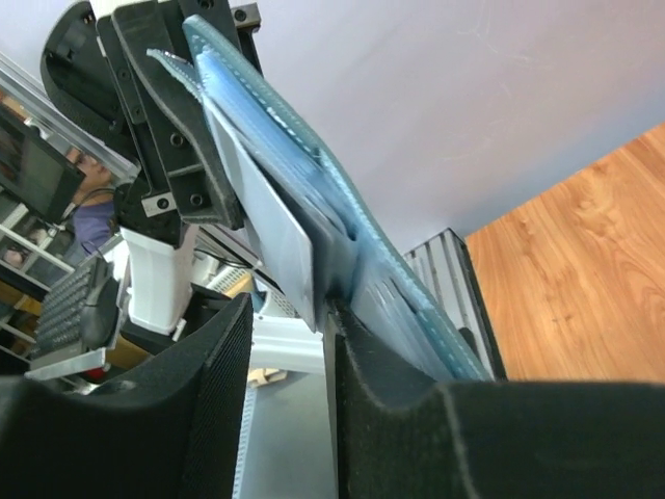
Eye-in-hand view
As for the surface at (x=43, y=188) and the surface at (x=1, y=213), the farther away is the surface at (x=1, y=213).
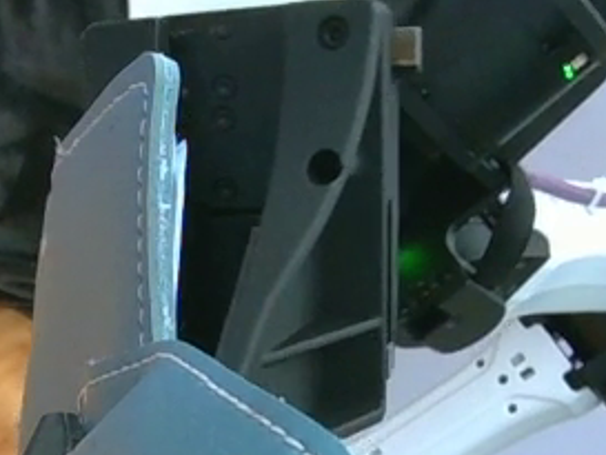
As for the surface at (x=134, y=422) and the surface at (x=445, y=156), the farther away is the surface at (x=445, y=156).
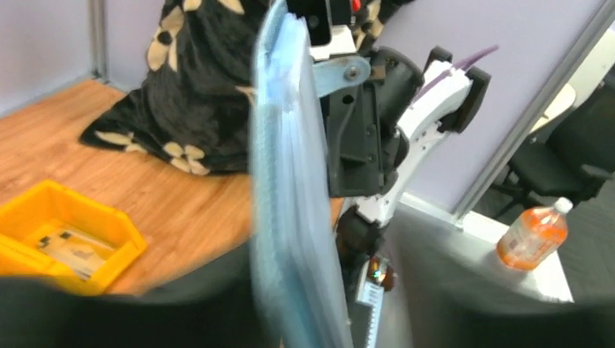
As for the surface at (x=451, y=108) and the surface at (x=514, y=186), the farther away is the surface at (x=514, y=186).
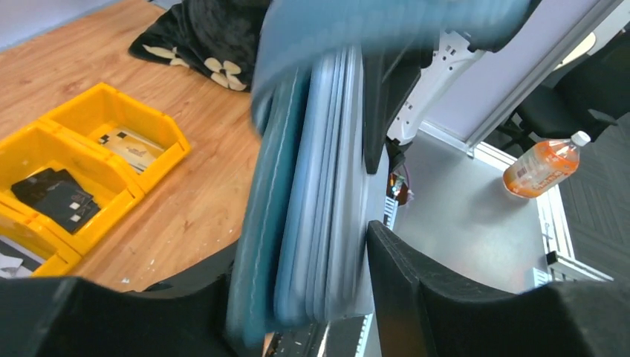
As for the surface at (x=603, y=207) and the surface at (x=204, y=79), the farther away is the surface at (x=603, y=207).
